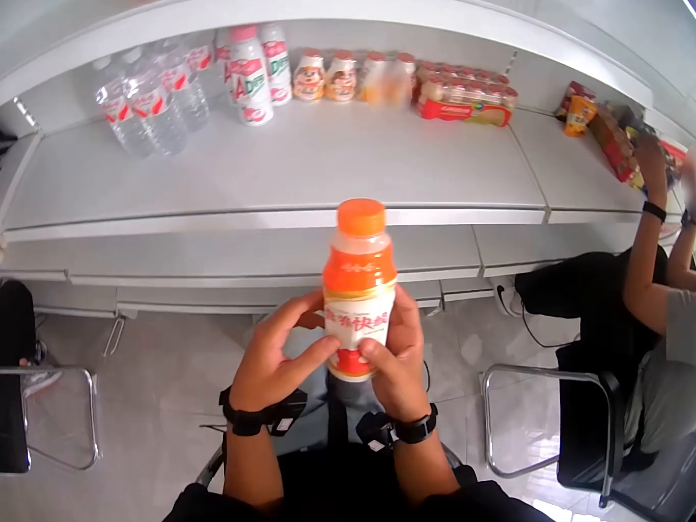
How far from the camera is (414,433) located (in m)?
0.33

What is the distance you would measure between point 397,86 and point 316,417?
621mm

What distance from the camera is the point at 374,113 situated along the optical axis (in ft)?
1.85

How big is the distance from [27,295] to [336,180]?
1.13m

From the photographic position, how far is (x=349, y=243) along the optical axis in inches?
10.17

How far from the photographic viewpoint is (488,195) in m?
0.62

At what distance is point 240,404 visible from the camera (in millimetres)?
291

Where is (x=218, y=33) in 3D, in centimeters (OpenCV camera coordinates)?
(-21.3, -39.6, 40.2)

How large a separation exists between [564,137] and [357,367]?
82.7cm

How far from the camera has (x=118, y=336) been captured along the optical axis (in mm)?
1054

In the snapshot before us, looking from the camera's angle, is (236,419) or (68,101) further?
(68,101)

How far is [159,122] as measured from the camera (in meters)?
0.43

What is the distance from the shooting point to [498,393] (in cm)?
128.3

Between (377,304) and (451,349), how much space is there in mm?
1030

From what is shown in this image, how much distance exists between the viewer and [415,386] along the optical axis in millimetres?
323

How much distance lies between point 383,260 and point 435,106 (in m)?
0.44

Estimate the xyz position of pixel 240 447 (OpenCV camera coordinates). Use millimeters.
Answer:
(-123, 231, 316)

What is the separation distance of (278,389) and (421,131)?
0.53 meters

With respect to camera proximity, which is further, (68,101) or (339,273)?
(68,101)

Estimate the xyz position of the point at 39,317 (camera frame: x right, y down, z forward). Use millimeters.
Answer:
(-1135, 241, 723)
